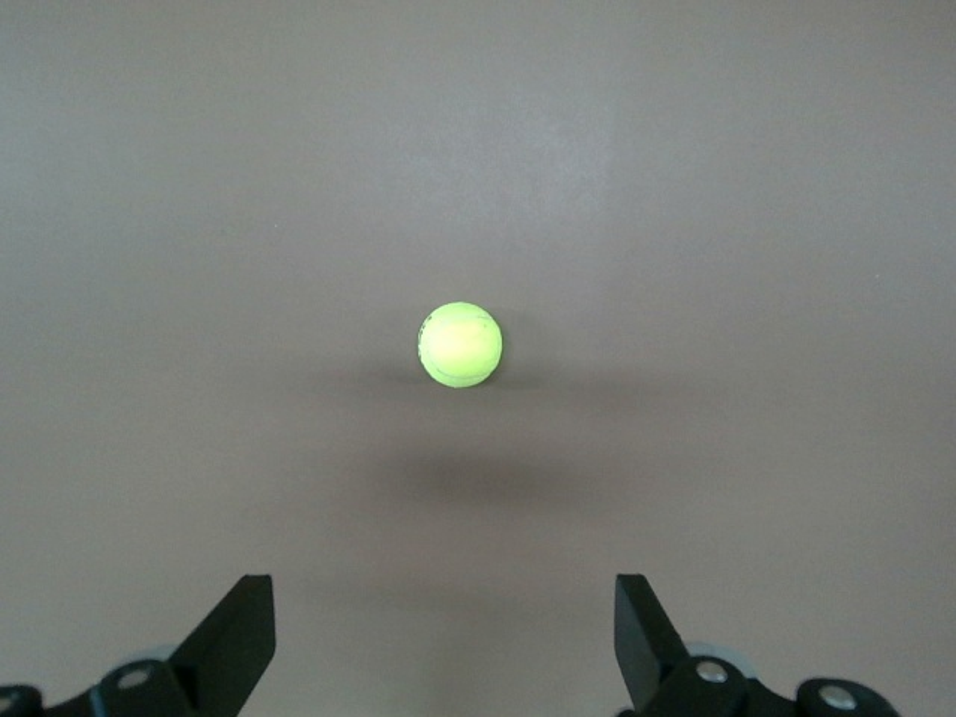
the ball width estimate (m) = 0.07
